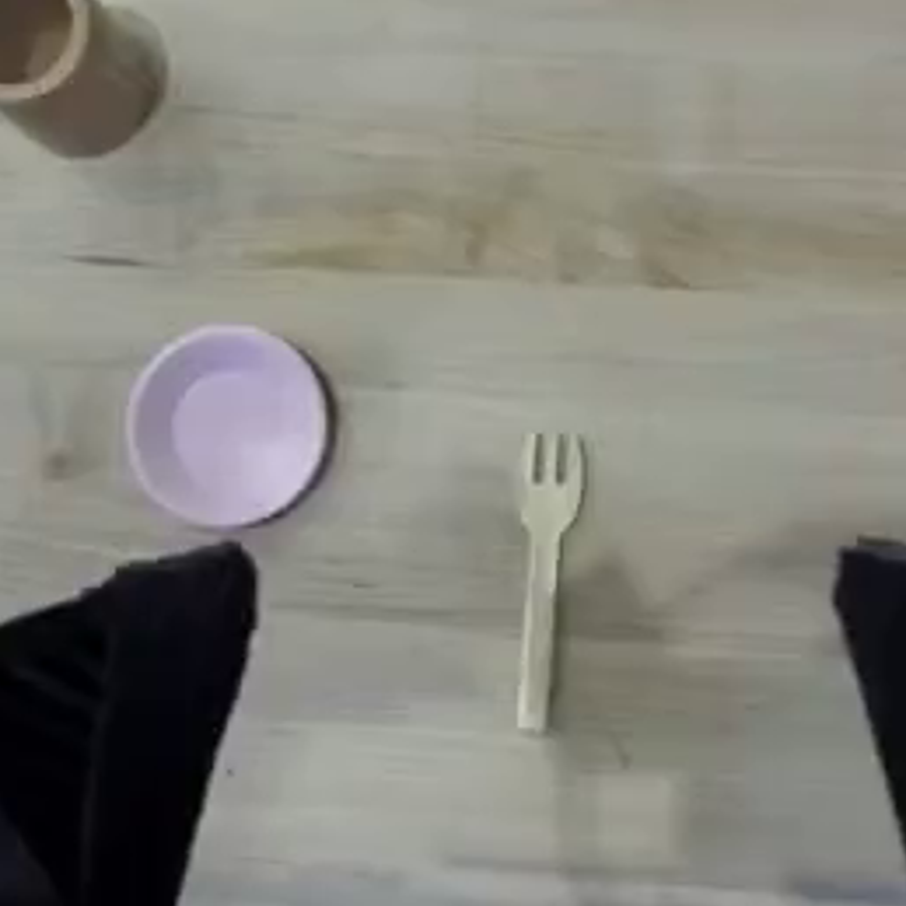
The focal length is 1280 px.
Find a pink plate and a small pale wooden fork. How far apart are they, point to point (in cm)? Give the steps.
Pink plate: at (232, 428), depth ≈ 50.1 cm
Small pale wooden fork: at (547, 575), depth ≈ 48.8 cm
Offset in the image plane ≈ 13.6 cm
Depth offset = 50.1 - 48.8 = 1.3 cm
Total distance = sqrt(offset in the image plane^2 + depth offset^2) = sqrt(13.6^2 + 1.3^2) = 13.7 cm
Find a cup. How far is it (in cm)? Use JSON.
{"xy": [50, 50], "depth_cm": 49.8}
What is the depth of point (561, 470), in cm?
49.2
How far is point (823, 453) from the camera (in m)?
0.485
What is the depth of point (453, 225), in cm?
50.7
